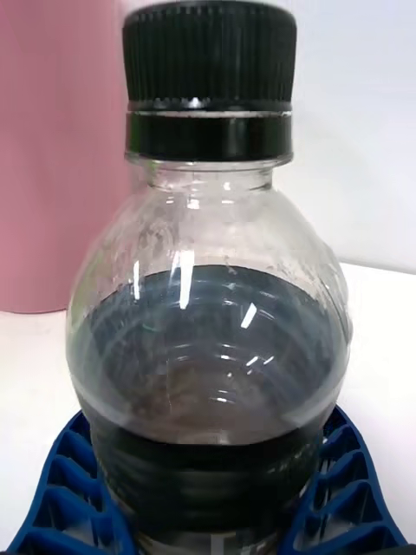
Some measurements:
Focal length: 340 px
Q1. How far off is the pink bin near column 61, row 156 from whoever took this picture?
A1. About 214 millimetres

Q2. Distance of the spot at column 16, row 179 from the lens?
A2. About 209 millimetres

Q3. Please report the distance between the lens and the spot at column 26, row 127.
A3. About 195 millimetres

Q4. Need depth of the spot at column 383, row 125 from the camera.
A4. About 259 millimetres

Q5. Could you estimate how far the spot at column 72, row 75 is from the camera?
A5. About 197 millimetres

Q6. i need the depth for the spot at column 19, row 217
A6. About 222 millimetres

Q7. Which has the larger distance to the camera, the spot at column 71, row 209 or the spot at column 364, row 159?
A7. The spot at column 364, row 159

